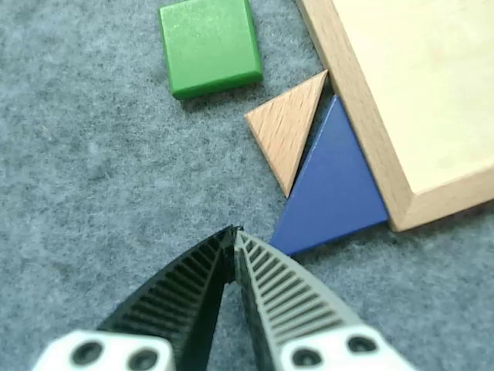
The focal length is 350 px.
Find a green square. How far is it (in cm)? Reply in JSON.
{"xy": [210, 45], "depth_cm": 12.9}
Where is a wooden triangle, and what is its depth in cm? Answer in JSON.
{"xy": [289, 128], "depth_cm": 12.4}
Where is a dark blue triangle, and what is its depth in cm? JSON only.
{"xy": [333, 186], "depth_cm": 12.0}
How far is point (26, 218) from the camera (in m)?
0.14
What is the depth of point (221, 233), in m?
0.12
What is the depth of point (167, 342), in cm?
7.5
